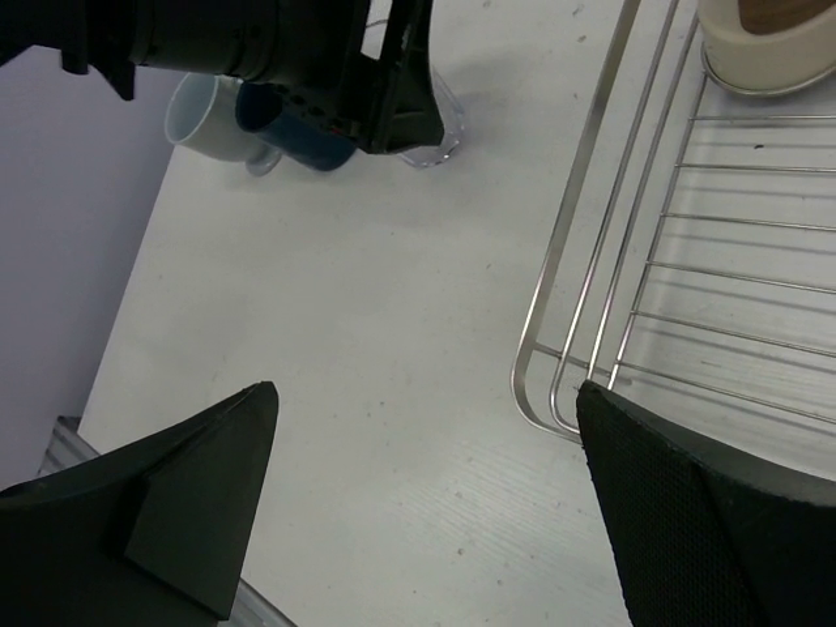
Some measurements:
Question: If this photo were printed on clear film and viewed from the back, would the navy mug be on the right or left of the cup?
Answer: Left

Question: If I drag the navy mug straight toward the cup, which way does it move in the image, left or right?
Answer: Left

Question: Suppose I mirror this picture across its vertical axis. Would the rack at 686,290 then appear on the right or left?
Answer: Left

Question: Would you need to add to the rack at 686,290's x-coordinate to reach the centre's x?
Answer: No

